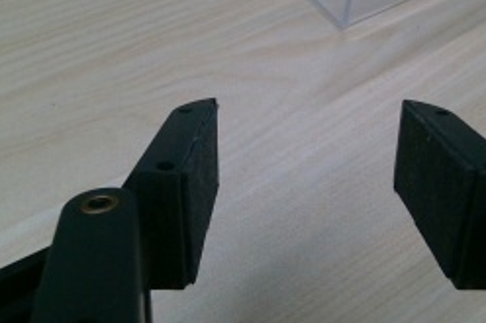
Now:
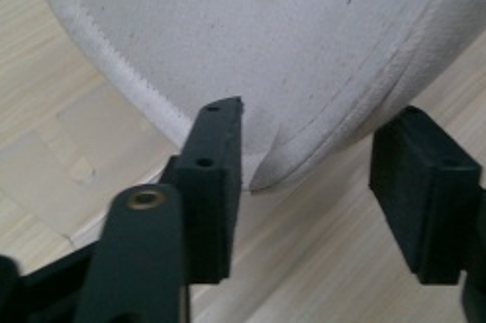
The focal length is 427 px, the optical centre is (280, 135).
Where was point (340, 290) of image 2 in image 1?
out of view
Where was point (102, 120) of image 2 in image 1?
out of view
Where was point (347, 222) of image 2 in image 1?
out of view
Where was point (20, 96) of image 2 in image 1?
out of view
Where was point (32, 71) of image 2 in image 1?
out of view
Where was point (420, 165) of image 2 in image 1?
on the gripper
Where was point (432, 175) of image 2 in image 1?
on the gripper
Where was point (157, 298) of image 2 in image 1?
on the gripper
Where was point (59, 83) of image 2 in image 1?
out of view
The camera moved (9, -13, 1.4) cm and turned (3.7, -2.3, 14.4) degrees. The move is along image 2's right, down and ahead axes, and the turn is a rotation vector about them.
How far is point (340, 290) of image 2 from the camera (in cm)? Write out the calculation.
Match in image 1: out of view, so can't triangulate
Depth ≈ 18.2 cm
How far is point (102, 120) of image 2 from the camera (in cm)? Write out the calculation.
Match in image 1: out of view, so can't triangulate
Depth ≈ 22.8 cm
